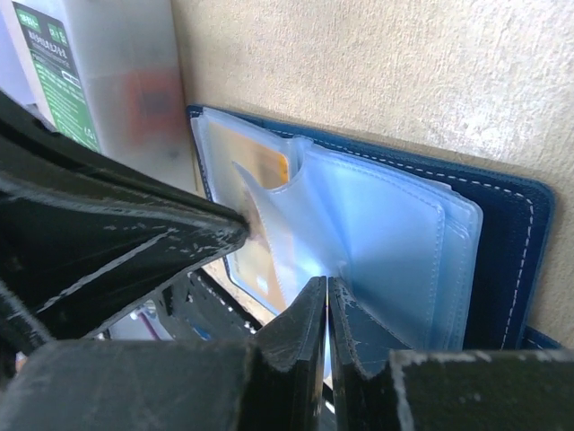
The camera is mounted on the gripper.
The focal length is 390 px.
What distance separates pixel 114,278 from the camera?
154 mm.
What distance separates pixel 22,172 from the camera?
112 mm.
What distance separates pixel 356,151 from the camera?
119 mm.
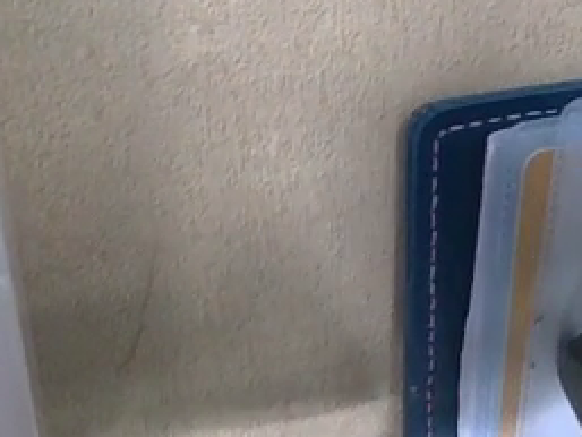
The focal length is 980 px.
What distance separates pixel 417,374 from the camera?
157 mm.
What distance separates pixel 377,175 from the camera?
139 mm.
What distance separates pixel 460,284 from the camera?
150 mm.
